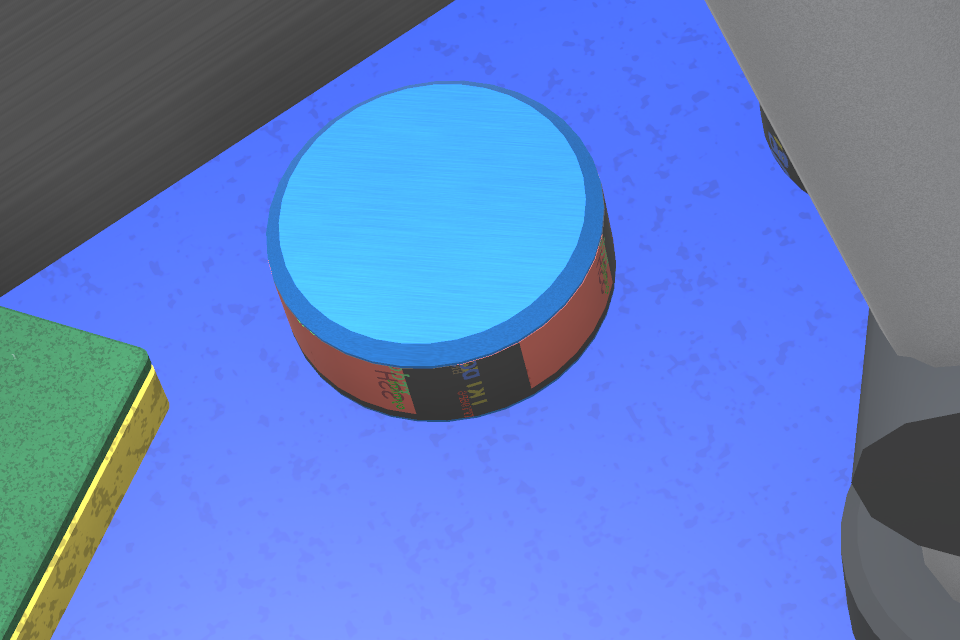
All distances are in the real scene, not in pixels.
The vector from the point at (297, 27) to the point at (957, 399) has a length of 11 inches.
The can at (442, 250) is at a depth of 33 inches.
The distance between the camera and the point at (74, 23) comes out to 33 inches.
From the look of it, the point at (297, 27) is 35 inches from the camera.
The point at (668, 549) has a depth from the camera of 32 inches.
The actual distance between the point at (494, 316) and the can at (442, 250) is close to 1 inch.
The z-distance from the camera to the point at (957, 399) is 26 inches.
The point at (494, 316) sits 32 inches from the camera.
